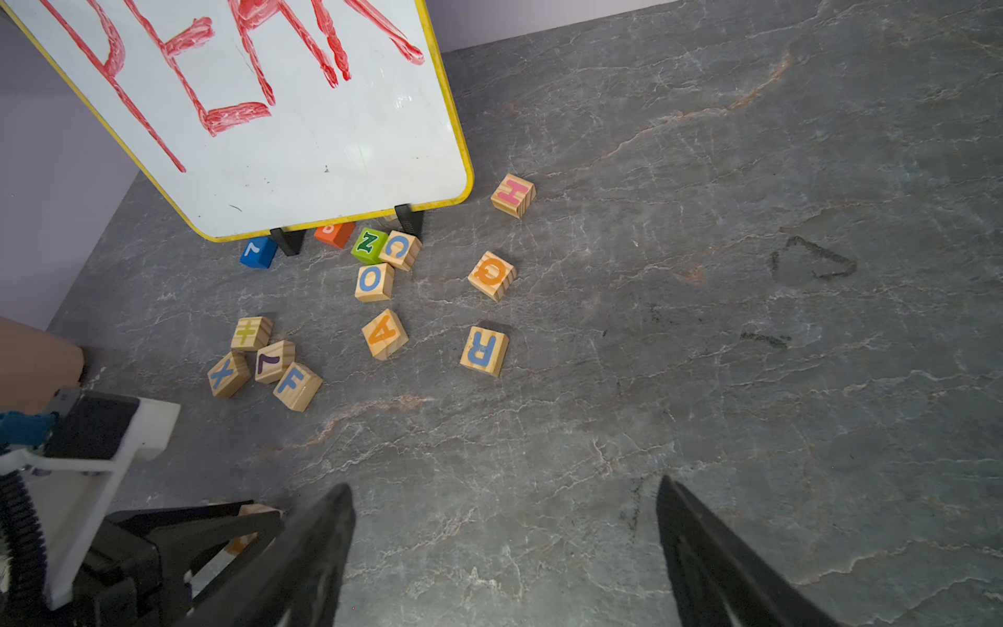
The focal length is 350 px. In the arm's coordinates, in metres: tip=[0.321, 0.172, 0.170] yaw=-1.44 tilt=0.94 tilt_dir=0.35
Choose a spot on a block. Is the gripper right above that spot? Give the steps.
Block: pixel (385, 334)
Spot straight below the gripper: (573, 493)
Error right in the picture ≈ -0.150 m
Error up in the picture ≈ 0.112 m
Picture right, in the arm's axes = (cos(yaw), sin(yaw)) = (cos(-1.44), sin(-1.44)) = (0.130, -0.991)
Picture up, in the arm's axes = (-sin(yaw), cos(yaw)) = (0.991, 0.130)
Move = error right × picture right + error up × picture up = -0.150 × (0.130, -0.991) + 0.112 × (0.991, 0.130) = (0.091, 0.163) m
Goal = tip + move = (0.321, 0.172) + (0.091, 0.163) = (0.412, 0.335) m
Length of the move = √(0.091² + 0.163²) = 0.187 m
Lined up (within 0.02 m)? 0.187 ≥ 0.02, so no
